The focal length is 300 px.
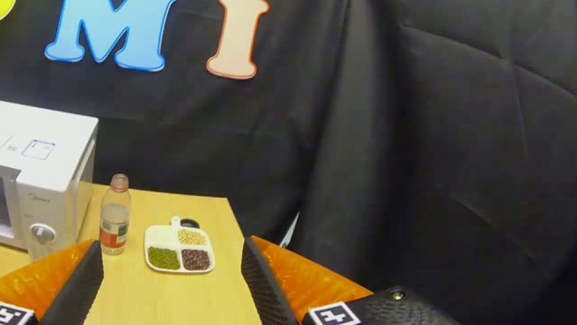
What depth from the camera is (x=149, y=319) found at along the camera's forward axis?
1.314 feet

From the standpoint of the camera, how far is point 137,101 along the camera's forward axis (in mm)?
675

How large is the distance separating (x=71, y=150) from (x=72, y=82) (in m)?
0.330

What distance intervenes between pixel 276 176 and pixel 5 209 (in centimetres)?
82.9

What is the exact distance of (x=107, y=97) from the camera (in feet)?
2.058

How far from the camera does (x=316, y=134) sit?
38.26 inches

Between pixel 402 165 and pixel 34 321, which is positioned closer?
pixel 34 321

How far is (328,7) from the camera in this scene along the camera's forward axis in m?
0.837

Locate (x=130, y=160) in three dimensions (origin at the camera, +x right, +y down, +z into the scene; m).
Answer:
(-0.443, 0.001, 0.735)

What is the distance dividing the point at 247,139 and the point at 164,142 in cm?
25.7

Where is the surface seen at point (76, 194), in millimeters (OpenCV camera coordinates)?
(-343, 75, 390)

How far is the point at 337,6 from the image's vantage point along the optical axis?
0.849m

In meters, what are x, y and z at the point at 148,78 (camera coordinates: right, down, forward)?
(-0.358, -0.250, 0.664)

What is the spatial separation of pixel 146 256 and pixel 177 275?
78 millimetres

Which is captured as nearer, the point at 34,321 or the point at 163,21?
the point at 34,321

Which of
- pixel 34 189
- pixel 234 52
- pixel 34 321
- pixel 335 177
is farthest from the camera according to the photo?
pixel 335 177

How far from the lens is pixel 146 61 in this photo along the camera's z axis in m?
0.640

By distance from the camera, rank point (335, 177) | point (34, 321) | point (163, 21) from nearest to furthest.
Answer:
point (34, 321) → point (163, 21) → point (335, 177)

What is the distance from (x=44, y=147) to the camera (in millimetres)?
348

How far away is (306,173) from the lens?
42.08 inches

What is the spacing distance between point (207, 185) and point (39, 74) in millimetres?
632

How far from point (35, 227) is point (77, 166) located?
0.137 meters

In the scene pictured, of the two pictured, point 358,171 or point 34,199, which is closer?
point 34,199
